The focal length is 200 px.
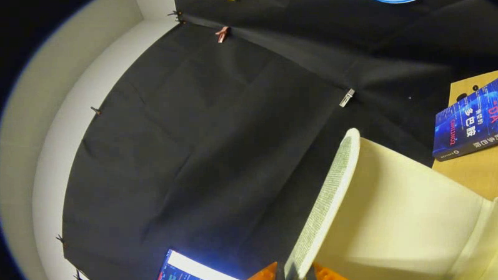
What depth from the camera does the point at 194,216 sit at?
2.373 ft

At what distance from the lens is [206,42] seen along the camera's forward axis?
944mm

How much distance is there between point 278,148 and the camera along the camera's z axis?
0.779 m

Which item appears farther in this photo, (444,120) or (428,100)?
(428,100)

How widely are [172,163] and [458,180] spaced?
0.921 metres

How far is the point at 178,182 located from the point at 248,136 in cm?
34.1

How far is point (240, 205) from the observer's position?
0.714m

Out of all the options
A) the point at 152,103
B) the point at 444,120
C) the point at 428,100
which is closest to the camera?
the point at 444,120

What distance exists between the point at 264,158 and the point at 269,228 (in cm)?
30.2

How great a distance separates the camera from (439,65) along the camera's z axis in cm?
46.4

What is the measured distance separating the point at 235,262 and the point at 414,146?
979mm

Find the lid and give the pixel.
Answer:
(327,203)

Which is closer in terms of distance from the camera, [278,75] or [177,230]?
[177,230]

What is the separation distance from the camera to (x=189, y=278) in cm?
52.5

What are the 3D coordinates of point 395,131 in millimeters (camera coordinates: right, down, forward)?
(635, -75, 743)

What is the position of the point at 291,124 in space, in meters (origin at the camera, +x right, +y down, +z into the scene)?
(0.165, -0.075, 0.803)

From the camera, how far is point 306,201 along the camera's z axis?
0.711 m

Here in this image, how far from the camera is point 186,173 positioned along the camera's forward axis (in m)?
0.767
